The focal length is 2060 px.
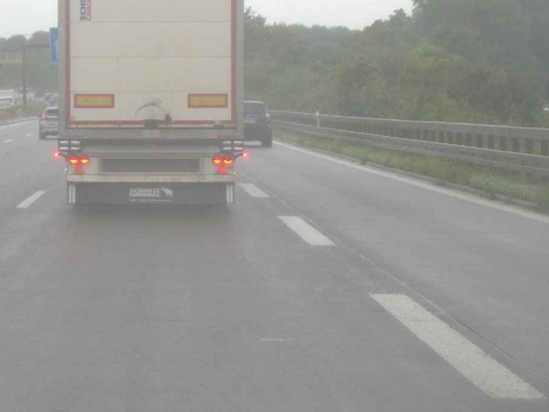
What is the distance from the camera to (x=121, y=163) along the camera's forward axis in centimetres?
2769

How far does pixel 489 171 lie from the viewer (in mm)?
38448

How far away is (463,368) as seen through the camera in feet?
40.2

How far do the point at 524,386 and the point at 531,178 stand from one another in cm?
2474

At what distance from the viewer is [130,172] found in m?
27.8

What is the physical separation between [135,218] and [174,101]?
164cm

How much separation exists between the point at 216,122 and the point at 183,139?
0.49 meters

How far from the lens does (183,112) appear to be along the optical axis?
27.7m

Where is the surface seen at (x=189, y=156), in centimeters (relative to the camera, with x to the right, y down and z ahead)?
(-114, -66, 2762)

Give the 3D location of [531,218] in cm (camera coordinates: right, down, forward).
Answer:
(348, 17, 2822)

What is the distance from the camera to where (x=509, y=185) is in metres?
35.3

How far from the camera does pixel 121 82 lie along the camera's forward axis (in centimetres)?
2766

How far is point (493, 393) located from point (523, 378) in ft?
1.84

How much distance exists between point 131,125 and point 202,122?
97 cm

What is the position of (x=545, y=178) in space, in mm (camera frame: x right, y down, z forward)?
(4602, -472, 35408)

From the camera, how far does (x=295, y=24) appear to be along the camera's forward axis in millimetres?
27690

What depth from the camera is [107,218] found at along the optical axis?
90.9 feet
